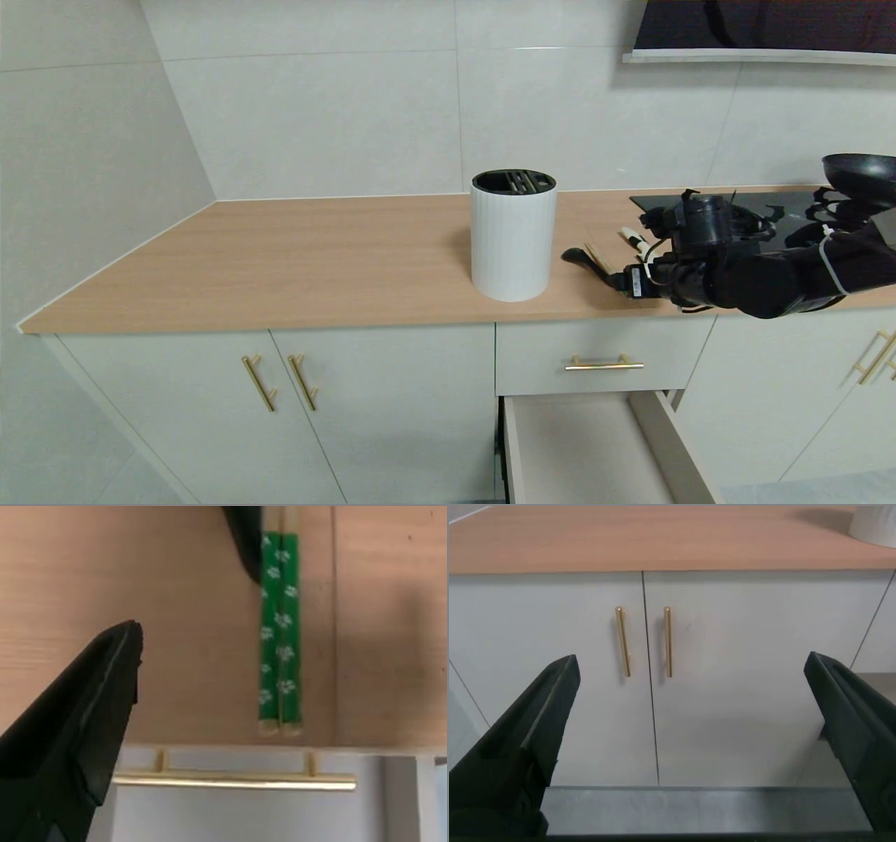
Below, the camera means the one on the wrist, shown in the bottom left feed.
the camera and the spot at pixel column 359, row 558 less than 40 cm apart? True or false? True.
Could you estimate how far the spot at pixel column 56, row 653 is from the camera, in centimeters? ~20 cm.
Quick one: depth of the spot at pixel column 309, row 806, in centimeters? ~55 cm.
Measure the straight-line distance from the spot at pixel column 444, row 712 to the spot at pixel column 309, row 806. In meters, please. ~0.39 m.
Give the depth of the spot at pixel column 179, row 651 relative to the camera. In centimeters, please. ~20 cm.
